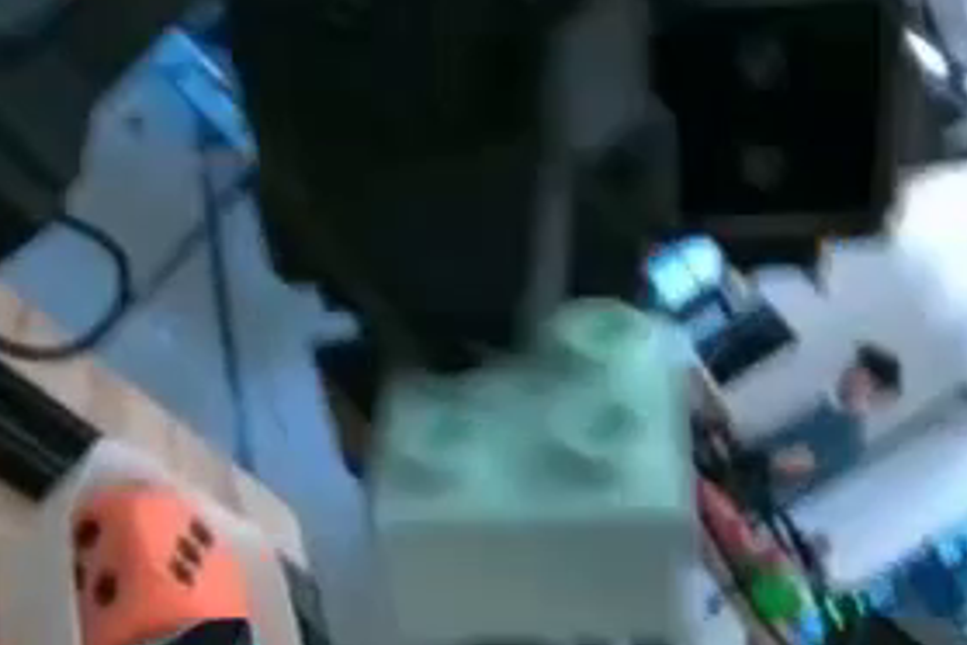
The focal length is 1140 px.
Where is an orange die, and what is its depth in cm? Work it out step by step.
Location: (154, 560)
Edge pixels: (78, 588), (215, 537)
Span in pixels = √((215 − 78)² + (588 − 537)²) = 146 px
Actual span ≈ 7.4 cm
Depth = focal length × actual span / span in pixels = 1140 × 7.4 / 146 = 57.8 cm
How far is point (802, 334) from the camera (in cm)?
418.3
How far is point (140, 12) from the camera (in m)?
0.50
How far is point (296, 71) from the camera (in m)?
0.15
